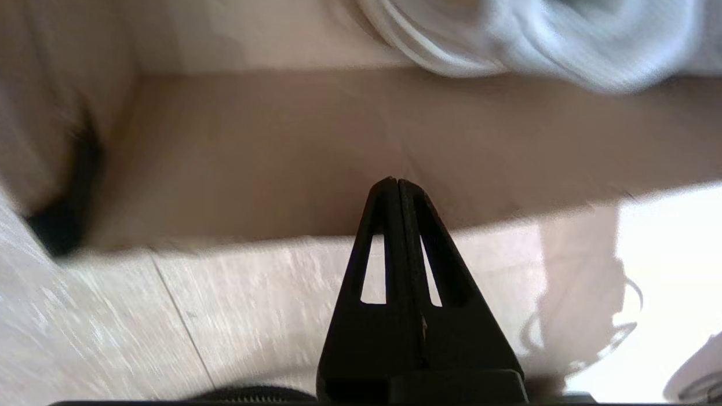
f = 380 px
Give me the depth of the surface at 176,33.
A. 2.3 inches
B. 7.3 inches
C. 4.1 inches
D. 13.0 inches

B

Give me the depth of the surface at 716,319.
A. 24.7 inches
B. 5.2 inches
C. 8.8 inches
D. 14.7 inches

A

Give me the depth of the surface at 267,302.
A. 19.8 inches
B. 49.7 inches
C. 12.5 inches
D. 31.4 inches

C

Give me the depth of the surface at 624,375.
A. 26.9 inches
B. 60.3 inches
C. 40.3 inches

A

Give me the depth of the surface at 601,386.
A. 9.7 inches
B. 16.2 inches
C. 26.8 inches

C

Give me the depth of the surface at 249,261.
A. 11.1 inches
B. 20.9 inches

A

